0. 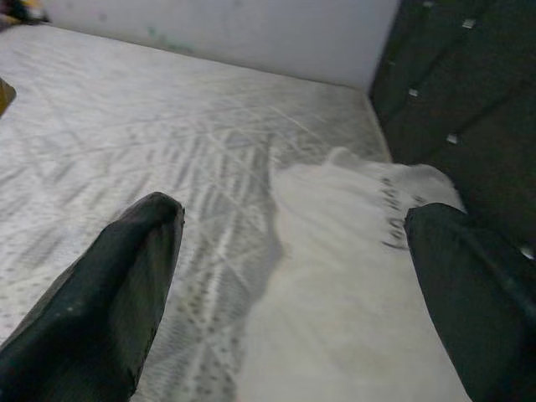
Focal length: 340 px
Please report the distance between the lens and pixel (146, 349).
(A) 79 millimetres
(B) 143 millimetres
A
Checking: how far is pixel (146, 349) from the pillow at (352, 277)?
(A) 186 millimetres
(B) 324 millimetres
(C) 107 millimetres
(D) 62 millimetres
B
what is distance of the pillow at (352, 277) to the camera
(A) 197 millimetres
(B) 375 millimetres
B
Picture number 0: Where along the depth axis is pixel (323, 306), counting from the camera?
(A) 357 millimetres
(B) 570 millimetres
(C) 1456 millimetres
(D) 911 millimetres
A
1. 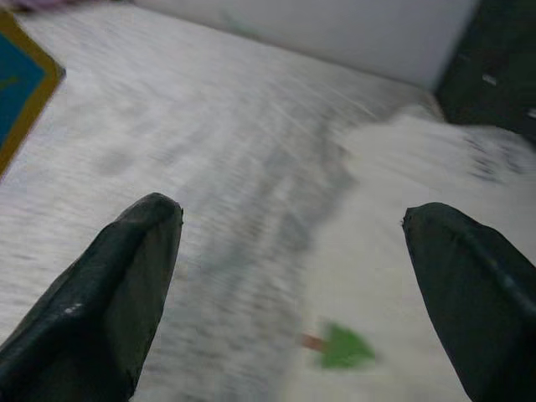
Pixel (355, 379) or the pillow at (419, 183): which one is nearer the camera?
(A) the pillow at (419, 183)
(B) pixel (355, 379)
B
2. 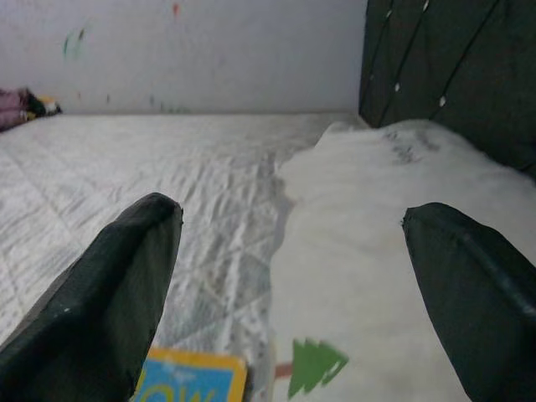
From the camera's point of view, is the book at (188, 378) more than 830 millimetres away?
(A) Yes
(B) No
B
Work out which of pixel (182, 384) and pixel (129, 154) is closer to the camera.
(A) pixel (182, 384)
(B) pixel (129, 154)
A
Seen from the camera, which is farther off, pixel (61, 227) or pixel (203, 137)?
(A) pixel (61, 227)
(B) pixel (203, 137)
B
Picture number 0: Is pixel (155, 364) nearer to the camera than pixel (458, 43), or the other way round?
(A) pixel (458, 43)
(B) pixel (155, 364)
B
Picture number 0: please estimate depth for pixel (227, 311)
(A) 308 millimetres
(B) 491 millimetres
B
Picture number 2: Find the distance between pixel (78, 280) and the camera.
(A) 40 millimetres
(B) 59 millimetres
B
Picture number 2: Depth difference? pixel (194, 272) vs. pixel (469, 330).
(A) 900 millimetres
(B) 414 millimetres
B
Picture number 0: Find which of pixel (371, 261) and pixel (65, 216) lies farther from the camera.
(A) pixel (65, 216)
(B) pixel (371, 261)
A
